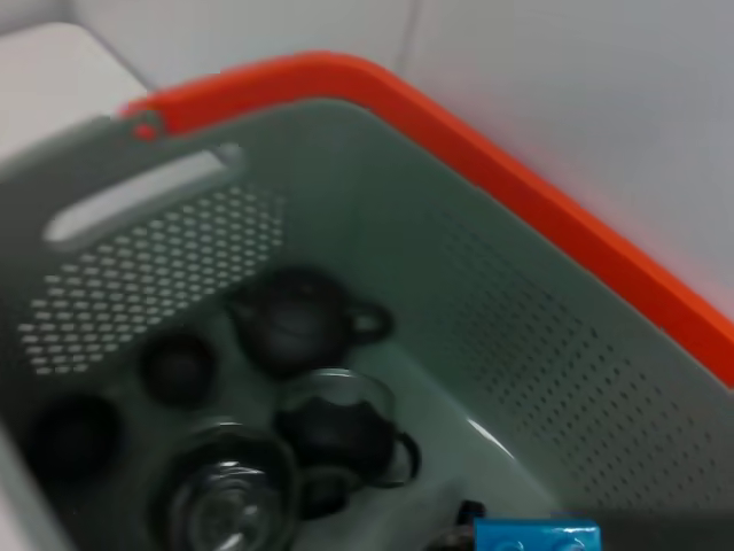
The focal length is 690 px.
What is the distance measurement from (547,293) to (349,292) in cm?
15.9

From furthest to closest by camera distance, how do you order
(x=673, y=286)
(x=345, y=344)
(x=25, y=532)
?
1. (x=345, y=344)
2. (x=673, y=286)
3. (x=25, y=532)

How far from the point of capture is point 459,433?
1.518 ft

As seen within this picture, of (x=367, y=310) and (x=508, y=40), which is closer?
(x=508, y=40)

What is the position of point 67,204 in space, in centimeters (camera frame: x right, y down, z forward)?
(-14.4, -3.5, 32.8)

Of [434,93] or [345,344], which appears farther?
[345,344]

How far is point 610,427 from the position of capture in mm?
380

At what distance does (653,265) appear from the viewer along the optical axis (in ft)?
1.050

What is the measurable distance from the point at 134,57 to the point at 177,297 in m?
0.300

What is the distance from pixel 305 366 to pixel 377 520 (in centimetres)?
10.3

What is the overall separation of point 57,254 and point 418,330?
0.748 ft

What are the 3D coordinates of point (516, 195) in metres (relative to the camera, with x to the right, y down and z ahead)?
(0.072, -0.042, 0.351)

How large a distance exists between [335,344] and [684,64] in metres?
0.258

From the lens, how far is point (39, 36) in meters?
0.649

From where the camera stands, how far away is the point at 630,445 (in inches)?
14.78

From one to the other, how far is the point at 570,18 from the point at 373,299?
0.230 m

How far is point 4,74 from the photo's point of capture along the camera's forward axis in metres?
0.611

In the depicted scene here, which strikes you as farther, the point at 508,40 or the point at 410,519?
the point at 410,519

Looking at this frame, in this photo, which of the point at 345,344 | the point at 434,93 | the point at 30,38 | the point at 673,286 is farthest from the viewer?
the point at 30,38

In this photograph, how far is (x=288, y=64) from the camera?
14.90 inches

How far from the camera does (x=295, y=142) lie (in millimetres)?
413

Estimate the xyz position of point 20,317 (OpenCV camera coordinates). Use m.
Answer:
(-0.177, 0.019, 0.350)

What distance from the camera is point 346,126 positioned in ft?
1.321
